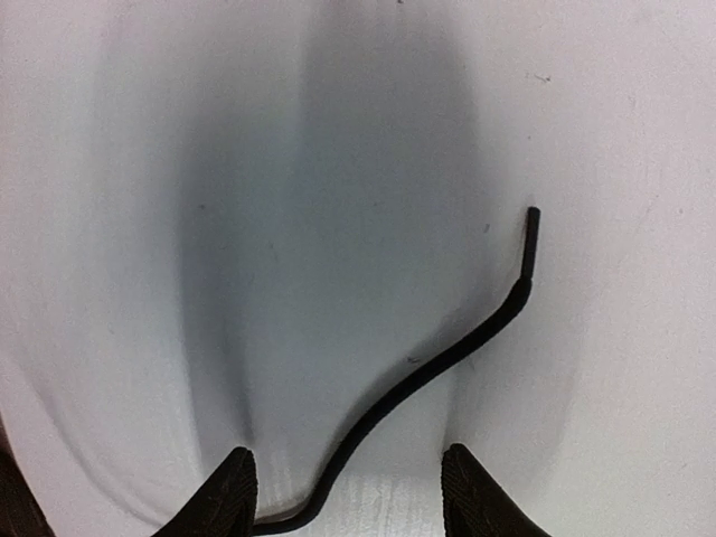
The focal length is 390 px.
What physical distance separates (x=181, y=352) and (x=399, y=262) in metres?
0.07

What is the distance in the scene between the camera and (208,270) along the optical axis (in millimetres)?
96

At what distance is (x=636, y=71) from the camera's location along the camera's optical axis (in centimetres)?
7.9

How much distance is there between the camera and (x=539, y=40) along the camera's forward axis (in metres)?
0.08

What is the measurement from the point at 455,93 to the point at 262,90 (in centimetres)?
4.9

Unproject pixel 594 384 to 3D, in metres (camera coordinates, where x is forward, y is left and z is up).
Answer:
(0.091, -0.069, -0.033)

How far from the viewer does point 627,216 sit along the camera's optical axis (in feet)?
0.28

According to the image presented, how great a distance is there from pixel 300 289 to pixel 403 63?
0.204 feet

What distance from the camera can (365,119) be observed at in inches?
3.48

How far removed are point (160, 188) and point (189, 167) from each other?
0.035 feet

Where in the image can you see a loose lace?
(523, 283)

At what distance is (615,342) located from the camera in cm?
8.9

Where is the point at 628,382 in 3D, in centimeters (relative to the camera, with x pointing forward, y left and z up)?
(9.0, -8.2, -3.3)

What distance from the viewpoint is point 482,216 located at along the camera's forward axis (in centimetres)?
8.9

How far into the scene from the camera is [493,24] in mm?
82
